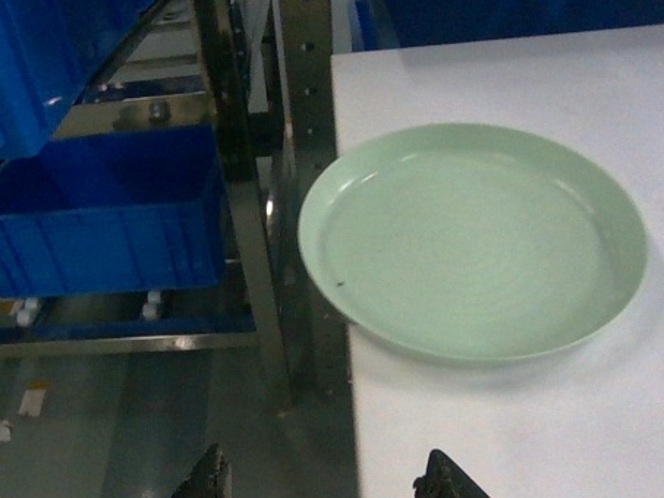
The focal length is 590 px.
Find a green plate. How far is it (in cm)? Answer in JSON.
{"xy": [472, 240], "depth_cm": 36.3}
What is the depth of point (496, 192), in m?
0.39
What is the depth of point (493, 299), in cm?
33.3
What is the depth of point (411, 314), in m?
0.33
